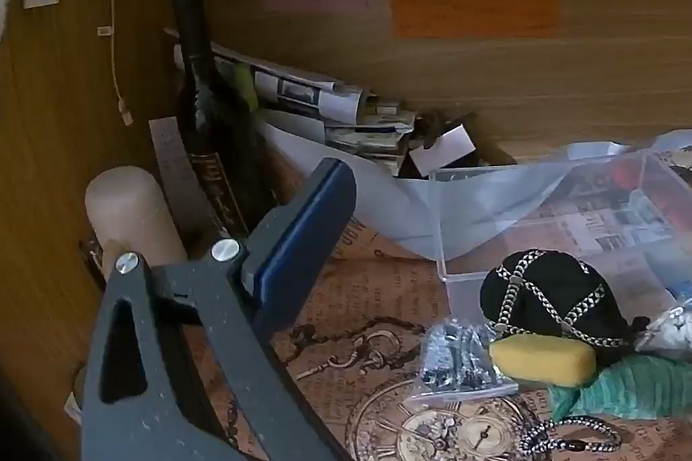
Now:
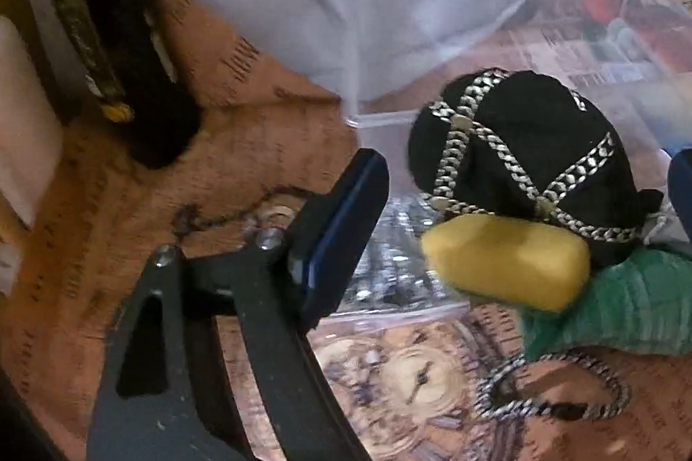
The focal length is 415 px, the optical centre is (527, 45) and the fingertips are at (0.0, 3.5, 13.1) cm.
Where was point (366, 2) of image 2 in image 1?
[440, 189]
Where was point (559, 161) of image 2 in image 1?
[573, 300]
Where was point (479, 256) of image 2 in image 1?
[523, 355]
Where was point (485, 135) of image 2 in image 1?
[529, 287]
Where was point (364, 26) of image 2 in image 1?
[440, 206]
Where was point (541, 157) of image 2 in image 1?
[563, 299]
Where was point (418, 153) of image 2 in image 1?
[487, 297]
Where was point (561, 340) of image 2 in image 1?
[576, 407]
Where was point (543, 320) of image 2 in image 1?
[564, 393]
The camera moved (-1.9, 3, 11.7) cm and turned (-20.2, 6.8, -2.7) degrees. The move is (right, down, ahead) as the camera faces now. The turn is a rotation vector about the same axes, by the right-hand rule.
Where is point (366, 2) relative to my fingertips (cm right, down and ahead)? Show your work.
Match in image 1: (440, 189)
Lens distortion: too large to triangulate
Estimated depth ≈ 31.8 cm
Right of the camera ≈ -13.1 cm
Down from the camera ≈ -3.5 cm
From the fingertips = (right, down, depth) - fingertips = (-13.1, -3.5, 31.8) - (0.0, 3.5, 13.1) = (-13.1, -7.0, 18.7) cm
Would the fingertips close on that exact spot? no
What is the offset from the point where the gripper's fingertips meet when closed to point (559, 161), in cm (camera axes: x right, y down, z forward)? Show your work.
Match in image 1: (573, 300)
Lens distortion: too large to triangulate
Estimated depth ≈ 14.5 cm
Right of the camera = (x - centre x) * depth / focal length = (559 - 527) * 14.5 / 415 = 1.1 cm
Down from the camera = (y - centre y) * depth / focal length = (161 - 45) * 14.5 / 415 = 4.1 cm
From the fingertips = (right, down, depth) - fingertips = (1.1, 4.1, 14.5) - (0.0, 3.5, 13.1) = (1.1, 0.6, 1.4) cm
Would the fingertips close on that exact spot? maybe
